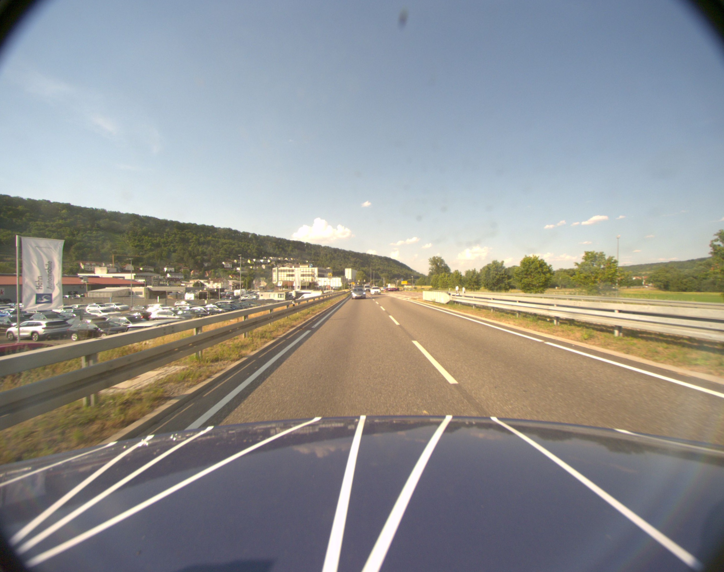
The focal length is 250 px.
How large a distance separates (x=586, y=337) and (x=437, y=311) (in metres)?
9.01

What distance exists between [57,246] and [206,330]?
56.6 feet

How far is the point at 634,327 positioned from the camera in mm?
6209

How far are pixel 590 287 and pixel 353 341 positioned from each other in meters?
43.7

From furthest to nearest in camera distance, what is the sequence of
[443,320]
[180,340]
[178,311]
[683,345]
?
[178,311], [443,320], [683,345], [180,340]

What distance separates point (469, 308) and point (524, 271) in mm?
43016

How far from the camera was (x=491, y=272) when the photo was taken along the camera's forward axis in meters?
67.9

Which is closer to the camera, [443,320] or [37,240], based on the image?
[443,320]

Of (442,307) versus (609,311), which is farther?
(609,311)

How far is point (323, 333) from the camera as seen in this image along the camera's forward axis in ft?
29.9

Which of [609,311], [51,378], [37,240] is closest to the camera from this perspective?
[51,378]

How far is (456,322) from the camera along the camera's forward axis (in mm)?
12095

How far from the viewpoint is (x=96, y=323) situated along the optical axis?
67.8 ft

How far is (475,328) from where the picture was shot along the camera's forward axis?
407 inches

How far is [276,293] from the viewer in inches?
2735

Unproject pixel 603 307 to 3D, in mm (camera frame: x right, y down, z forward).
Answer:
(21788, 1646, 23054)

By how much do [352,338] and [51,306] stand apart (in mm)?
18568

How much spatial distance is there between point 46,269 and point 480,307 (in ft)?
77.9

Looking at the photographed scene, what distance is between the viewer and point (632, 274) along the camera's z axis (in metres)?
34.5

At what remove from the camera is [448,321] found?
492 inches

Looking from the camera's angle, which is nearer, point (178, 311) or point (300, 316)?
point (300, 316)

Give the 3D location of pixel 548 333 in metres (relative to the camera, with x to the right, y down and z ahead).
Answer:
(6.31, 1.51, 8.68)

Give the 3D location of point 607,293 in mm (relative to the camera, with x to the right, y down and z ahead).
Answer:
(35074, 734, 36549)
